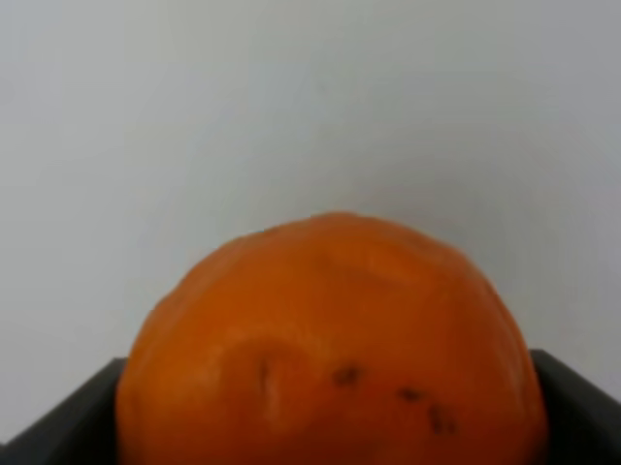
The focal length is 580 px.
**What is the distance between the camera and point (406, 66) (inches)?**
6.7 inches

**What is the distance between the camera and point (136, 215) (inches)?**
7.2 inches

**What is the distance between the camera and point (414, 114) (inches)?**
6.9 inches

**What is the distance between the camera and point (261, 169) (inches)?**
7.1 inches

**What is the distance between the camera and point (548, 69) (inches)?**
6.7 inches

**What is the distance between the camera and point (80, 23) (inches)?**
6.6 inches

